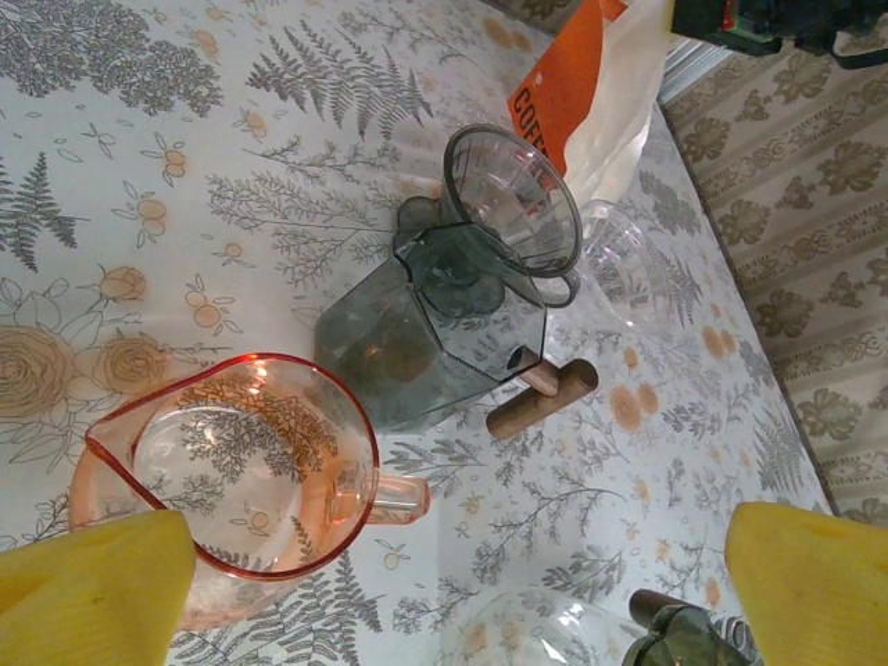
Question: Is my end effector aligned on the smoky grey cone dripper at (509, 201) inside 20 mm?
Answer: Nope

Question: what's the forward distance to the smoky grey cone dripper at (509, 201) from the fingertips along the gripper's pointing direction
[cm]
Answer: Looks like 30.5 cm.

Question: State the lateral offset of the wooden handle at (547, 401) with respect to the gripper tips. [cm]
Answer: Just about 5.1 cm right.

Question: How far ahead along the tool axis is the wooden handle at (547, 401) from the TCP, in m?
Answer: 0.181 m more.

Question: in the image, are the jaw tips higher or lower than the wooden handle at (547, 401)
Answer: In the image, the jaw tips appear lower than the wooden handle at (547, 401).

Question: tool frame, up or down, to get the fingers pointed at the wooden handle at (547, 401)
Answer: You'd move down.

